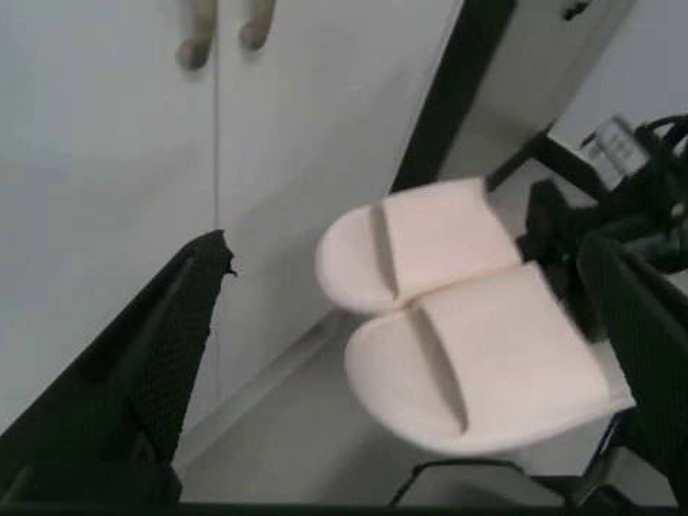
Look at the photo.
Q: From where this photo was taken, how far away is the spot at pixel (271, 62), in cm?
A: ~19.9 cm
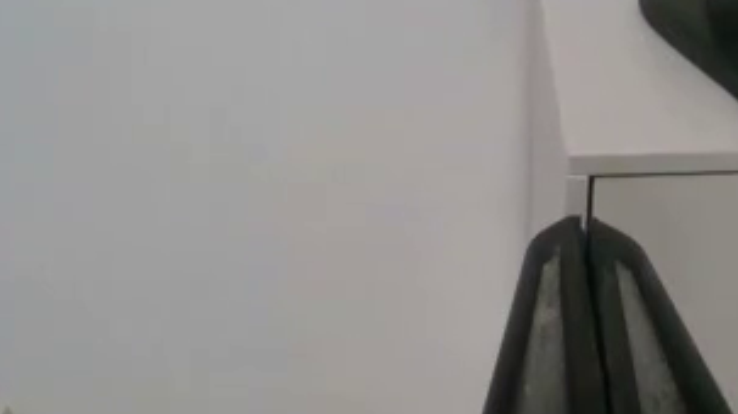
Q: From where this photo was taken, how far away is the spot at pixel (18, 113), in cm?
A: ~56.2 cm
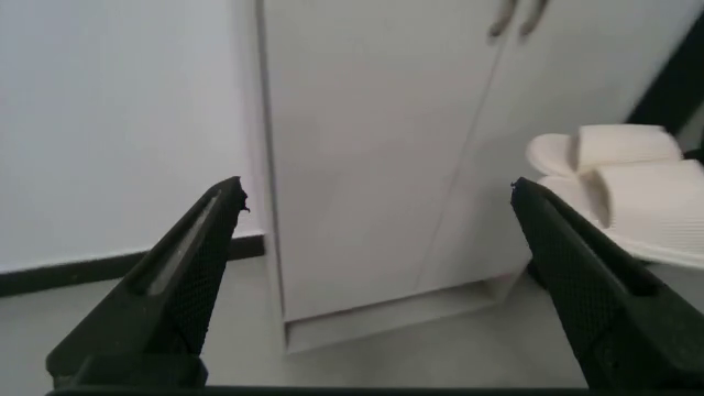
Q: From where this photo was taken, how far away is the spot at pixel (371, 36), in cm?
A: ~26.1 cm
